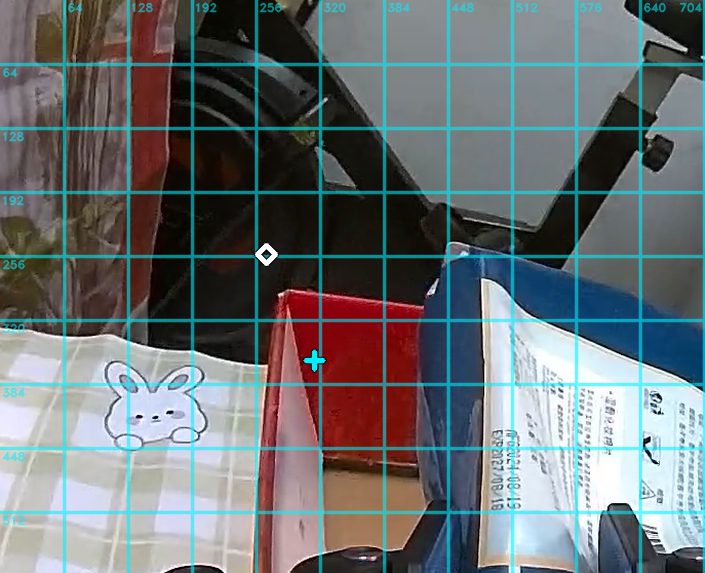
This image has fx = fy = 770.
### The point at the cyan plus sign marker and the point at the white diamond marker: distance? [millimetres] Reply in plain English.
Taking depth into account, the point at the cyan plus sign marker and the point at the white diamond marker are 790 millimeters apart.

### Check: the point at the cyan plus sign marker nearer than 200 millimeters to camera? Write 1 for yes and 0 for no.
0

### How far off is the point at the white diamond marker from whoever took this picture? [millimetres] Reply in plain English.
The point at the white diamond marker lies at roughly 1221 millimeters from the camera.

